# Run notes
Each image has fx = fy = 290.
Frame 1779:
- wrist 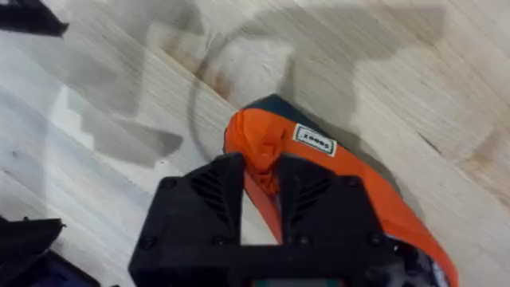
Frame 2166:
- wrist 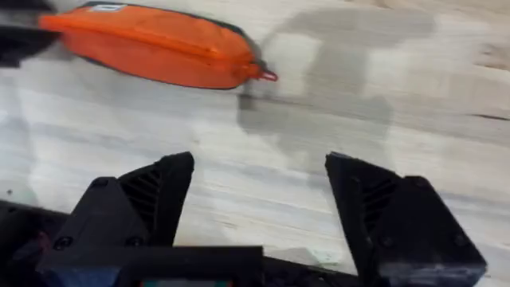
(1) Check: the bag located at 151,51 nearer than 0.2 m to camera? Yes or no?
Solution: No.
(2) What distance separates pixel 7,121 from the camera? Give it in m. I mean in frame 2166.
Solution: 0.440
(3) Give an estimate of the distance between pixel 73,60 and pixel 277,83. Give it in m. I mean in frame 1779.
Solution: 0.199
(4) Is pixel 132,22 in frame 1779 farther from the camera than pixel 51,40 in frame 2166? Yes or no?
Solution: No.
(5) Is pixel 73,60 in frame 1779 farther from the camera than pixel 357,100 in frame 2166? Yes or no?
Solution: No.
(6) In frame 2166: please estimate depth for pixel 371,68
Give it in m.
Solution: 0.362
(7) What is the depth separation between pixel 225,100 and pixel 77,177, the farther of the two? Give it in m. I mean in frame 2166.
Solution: 0.063
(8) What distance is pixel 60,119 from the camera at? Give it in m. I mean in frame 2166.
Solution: 0.430
